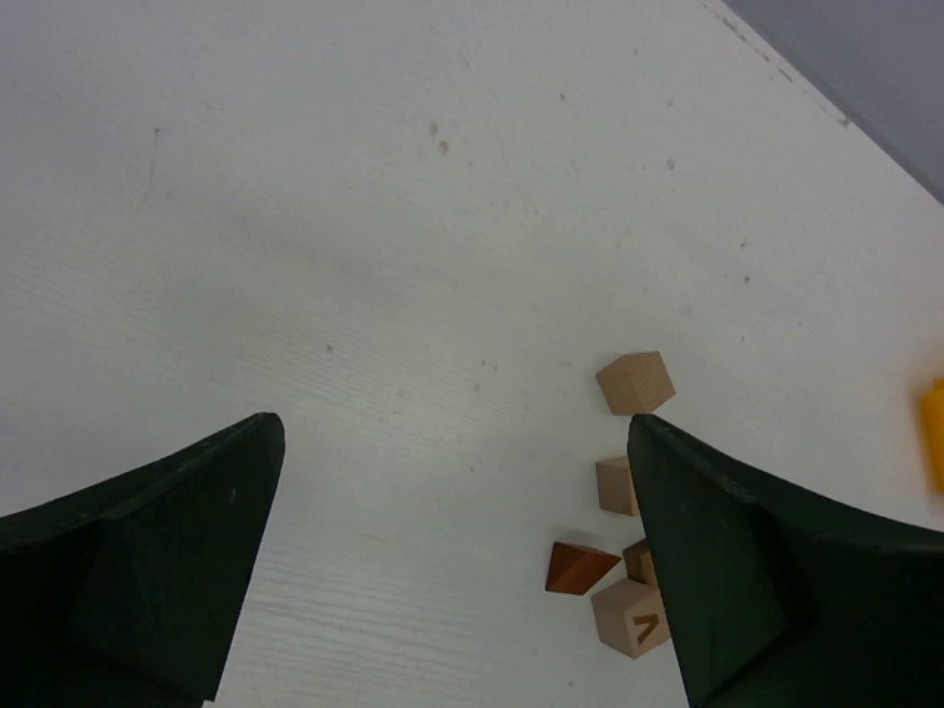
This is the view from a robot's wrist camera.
(1) Suppose the tan block at column 627, row 608 gets flicked horizontally so it leaves the picture as soon as possible. Does it go left or right?
(1) left (2) right
Solution: (2)
(2) Seen from the camera, would moving rightward make the gripper's sideways miss of the tan block at column 627, row 608 worse?
(1) yes (2) no
Solution: (2)
